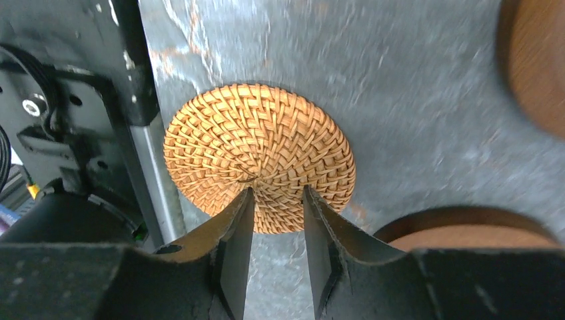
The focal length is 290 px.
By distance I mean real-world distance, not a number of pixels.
| distance the point at (170,25) to the point at (102,45) | 3.4 cm |
| the point at (170,25) depth (from camera) | 11.1 cm |
| depth to the point at (214,288) | 6.4 cm |
| measured depth of the point at (274,203) | 15.2 cm |
| the point at (102,45) z-depth | 12.1 cm |
| spatial distance the point at (274,203) to the point at (64,235) | 10.8 cm |
